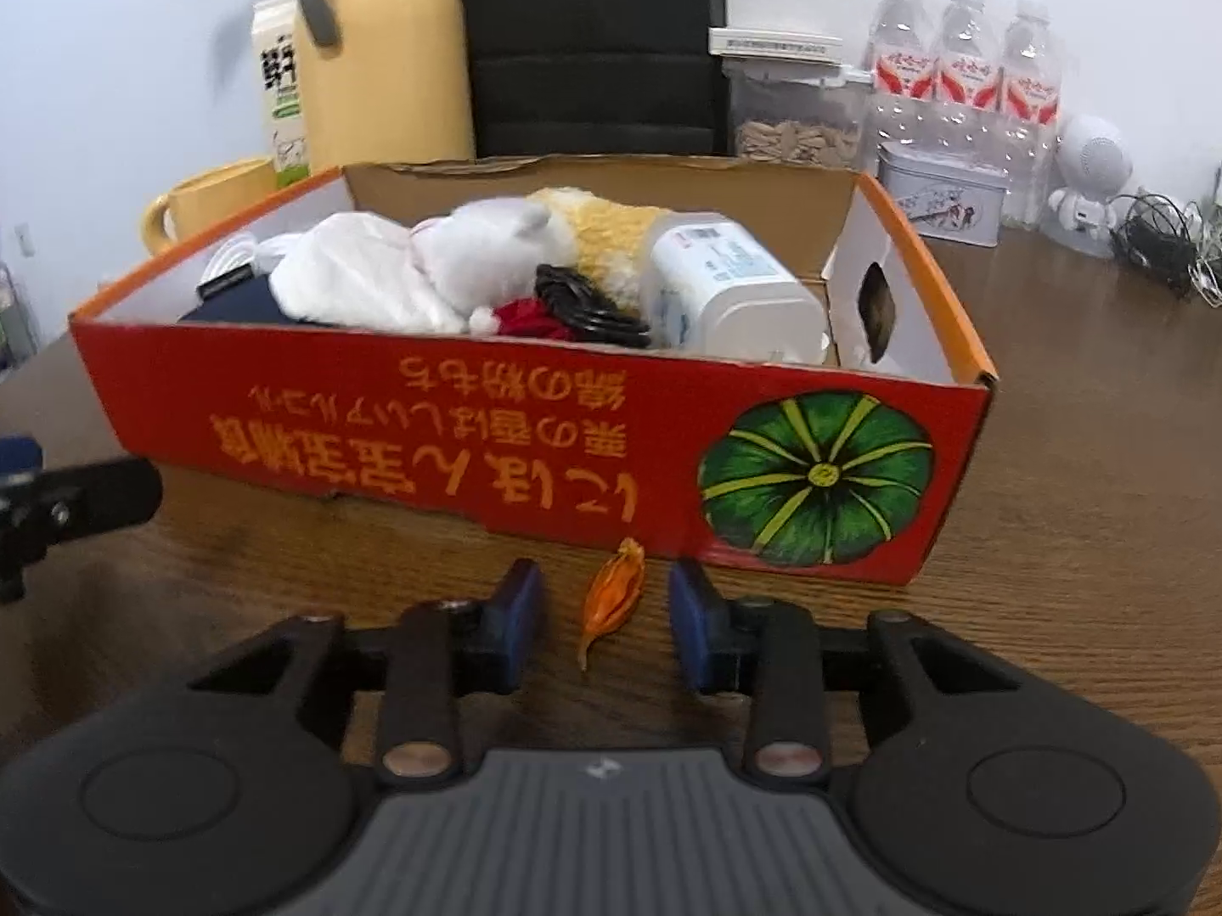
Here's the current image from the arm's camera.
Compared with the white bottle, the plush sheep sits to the left in the photo.
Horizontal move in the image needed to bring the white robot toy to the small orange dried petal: left.
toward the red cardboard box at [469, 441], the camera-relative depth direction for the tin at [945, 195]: closer
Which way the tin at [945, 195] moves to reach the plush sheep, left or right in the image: left.
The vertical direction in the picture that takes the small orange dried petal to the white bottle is up.
